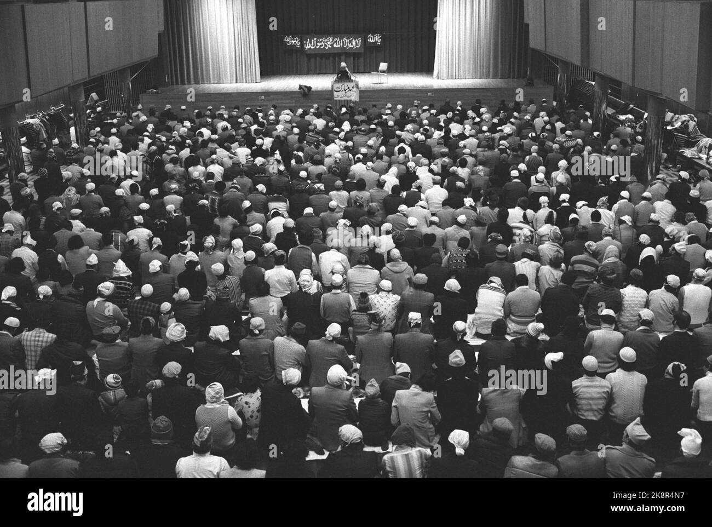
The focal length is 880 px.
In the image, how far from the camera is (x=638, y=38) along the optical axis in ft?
51.8

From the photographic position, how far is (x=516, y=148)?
15.9 m

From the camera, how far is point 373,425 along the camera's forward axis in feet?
25.0

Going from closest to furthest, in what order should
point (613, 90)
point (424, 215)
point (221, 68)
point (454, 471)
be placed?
point (454, 471) < point (424, 215) < point (613, 90) < point (221, 68)

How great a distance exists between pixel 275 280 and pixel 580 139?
8685 millimetres

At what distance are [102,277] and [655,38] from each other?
1004cm

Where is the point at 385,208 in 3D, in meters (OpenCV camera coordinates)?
(0.45, -0.83, 13.50)

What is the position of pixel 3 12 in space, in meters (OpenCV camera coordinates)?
(-5.64, -4.01, 14.14)

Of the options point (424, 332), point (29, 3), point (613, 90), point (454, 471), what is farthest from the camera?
point (613, 90)

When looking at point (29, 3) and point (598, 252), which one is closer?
point (598, 252)

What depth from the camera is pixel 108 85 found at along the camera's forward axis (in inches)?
1064

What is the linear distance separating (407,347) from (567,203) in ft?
18.3

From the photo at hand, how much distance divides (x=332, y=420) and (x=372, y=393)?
0.56 metres

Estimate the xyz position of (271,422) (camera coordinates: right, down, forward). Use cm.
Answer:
(-73, 136, 757)

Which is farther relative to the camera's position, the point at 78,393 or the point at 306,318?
the point at 306,318

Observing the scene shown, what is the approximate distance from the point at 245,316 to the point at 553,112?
1213cm

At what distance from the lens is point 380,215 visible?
43.4ft

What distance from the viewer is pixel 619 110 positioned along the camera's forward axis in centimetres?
2292

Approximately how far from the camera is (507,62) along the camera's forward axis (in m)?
31.0

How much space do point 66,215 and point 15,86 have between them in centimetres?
295

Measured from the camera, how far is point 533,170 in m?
15.5

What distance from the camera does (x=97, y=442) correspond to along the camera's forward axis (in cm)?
757
